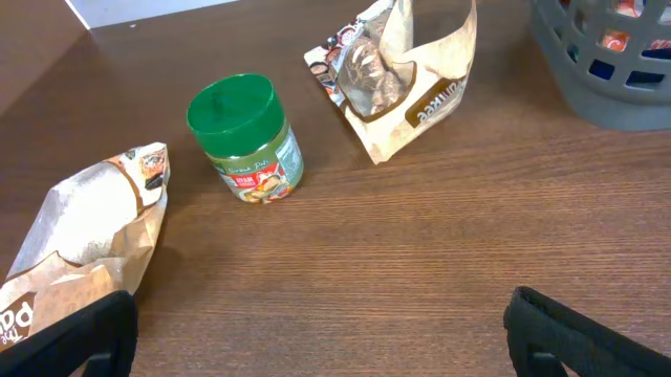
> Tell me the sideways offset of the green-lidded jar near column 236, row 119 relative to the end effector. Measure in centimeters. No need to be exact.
Roughly 7 centimeters to the left for the green-lidded jar near column 236, row 119.
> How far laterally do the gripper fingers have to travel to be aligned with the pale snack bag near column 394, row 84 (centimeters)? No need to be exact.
Around 5 centimeters to the right.
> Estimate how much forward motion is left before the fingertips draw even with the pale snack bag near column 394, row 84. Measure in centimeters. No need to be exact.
That'd be 23 centimeters.
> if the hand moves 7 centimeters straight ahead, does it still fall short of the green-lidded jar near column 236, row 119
Yes
